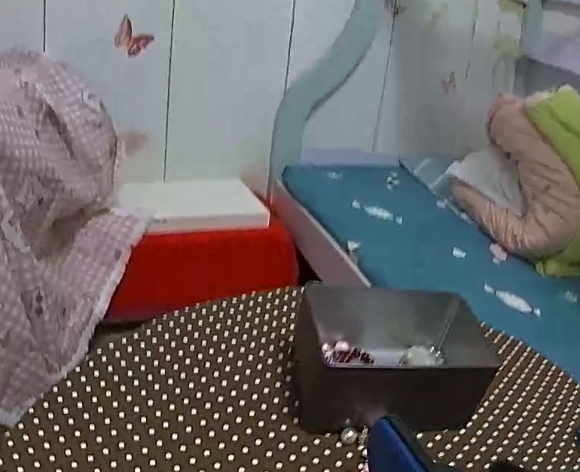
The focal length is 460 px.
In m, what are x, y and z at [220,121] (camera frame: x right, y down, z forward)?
(-0.224, -0.392, 1.527)

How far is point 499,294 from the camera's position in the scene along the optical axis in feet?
3.692

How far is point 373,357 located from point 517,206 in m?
1.196

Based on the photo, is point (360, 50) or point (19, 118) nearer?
point (19, 118)

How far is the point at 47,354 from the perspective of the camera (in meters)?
0.798

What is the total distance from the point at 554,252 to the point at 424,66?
863 millimetres

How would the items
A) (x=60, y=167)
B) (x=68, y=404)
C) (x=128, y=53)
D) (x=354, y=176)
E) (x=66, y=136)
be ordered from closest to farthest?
(x=68, y=404), (x=60, y=167), (x=66, y=136), (x=128, y=53), (x=354, y=176)

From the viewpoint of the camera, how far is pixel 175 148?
1.512 meters

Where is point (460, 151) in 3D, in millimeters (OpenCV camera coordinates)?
(772, -380, 1947)

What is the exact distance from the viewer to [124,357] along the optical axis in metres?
0.344

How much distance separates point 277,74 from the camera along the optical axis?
1.522m

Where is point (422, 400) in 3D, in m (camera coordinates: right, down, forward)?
(0.100, 0.113, 0.308)

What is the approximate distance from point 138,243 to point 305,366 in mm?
1012

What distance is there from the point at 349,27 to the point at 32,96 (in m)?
1.088

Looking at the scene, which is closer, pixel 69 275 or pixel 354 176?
pixel 69 275

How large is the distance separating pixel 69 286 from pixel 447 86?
159.7 cm

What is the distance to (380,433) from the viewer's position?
0.352 ft

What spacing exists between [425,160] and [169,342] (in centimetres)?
163.0

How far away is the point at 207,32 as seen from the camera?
1371 mm

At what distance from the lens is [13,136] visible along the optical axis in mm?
714

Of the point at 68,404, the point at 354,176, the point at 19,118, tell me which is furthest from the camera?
the point at 354,176

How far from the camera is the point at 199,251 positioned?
1.312 meters

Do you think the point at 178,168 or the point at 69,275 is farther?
the point at 178,168
